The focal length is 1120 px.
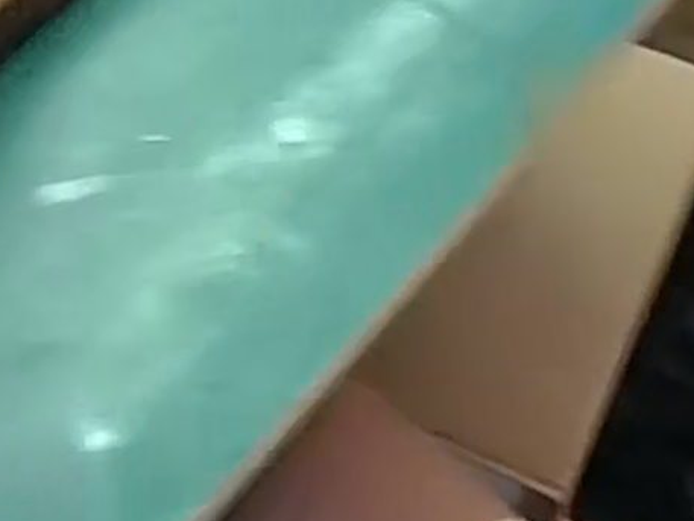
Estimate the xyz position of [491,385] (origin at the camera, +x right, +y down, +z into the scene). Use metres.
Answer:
(0.092, 0.078, 0.718)

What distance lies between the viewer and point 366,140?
435 mm

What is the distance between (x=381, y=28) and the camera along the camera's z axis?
1.485 ft

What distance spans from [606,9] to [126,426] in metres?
0.258

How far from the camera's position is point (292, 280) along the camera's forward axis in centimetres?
41.4

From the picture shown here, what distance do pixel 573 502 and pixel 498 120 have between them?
35.8 cm

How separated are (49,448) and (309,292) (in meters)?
0.104

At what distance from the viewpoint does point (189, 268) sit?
0.421 m

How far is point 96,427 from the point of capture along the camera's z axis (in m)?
0.407

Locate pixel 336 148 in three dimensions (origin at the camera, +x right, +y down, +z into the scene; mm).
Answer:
(-4, -44, 436)

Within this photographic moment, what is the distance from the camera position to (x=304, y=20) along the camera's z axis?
46.3cm

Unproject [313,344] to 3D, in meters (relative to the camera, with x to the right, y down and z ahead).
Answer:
(-0.012, 0.030, 0.412)

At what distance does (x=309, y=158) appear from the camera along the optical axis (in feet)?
1.429

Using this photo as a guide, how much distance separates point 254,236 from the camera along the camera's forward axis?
422 millimetres

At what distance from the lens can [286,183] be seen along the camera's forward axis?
1.418 feet

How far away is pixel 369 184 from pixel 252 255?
5.2 centimetres

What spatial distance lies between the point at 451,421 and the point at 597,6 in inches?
12.64

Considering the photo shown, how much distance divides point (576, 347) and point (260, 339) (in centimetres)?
37.7
